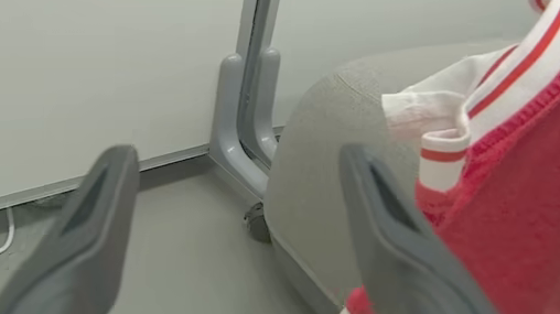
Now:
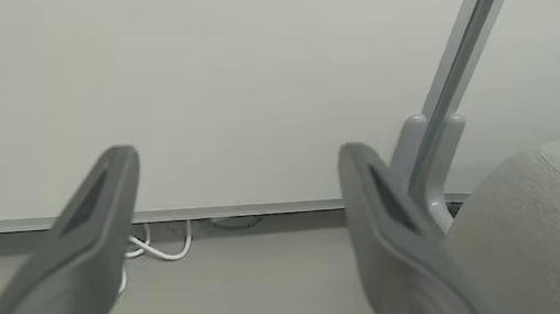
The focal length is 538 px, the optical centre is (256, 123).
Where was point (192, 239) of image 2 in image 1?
[15, 228]
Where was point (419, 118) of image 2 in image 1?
[234, 58]
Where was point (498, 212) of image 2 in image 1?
[309, 139]
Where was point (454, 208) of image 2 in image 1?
[277, 141]
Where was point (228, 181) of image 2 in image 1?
[40, 158]
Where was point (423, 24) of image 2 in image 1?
out of view
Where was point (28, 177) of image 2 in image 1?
out of view
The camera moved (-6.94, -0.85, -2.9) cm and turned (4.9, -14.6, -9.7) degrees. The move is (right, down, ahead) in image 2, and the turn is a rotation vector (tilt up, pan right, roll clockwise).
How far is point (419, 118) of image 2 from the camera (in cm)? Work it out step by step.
Match in image 1: (234, 58)
Lens distortion: small
Corrected for the turn = (234, 58) rotated by (-4.9, 14.6, 9.7) degrees = (380, 112)
Shift in x = 380 - 419 = -39 px
Pixels from centre = 380 - 256 = 124 px
Depth = (focal length * move right - pixels from centre * move ahead) / shift = (538 * (-6.94) - 124 * (-2.9)) / (-39) = (-3733.72 - (-359.6)) / (-39) = -3374.12 / (-39) = 86.5 cm
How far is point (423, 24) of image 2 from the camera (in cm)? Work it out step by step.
Match in image 1: out of view, so can't triangulate
Depth by eye ≈ 77.0 cm
